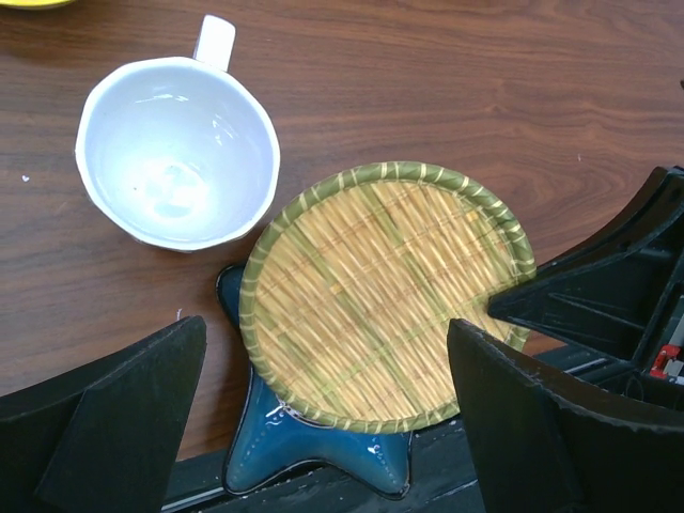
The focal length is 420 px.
How far is point (x=483, y=447) from where the picture was taken?
Answer: The image puts point (x=483, y=447) at a depth of 11.2 centimeters.
Order point (x=643, y=205) and point (x=298, y=91) by distance to the camera: which is closest?
Answer: From the camera's viewpoint, the closer of point (x=643, y=205) and point (x=298, y=91) is point (x=643, y=205).
distance from point (x=483, y=447) to point (x=648, y=170)?
Answer: From point (x=483, y=447) to point (x=648, y=170) it is 56.4 centimeters.
Point (x=501, y=470) from point (x=4, y=179), distance?
Answer: Point (x=501, y=470) and point (x=4, y=179) are 29.2 centimeters apart.
What depth does the camera see point (x=648, y=170) at?
Answer: The distance from the camera to point (x=648, y=170) is 52.6 centimeters.
Find the depth of point (x=468, y=122).
Answer: In camera coordinates, point (x=468, y=122) has a depth of 39.4 centimeters.
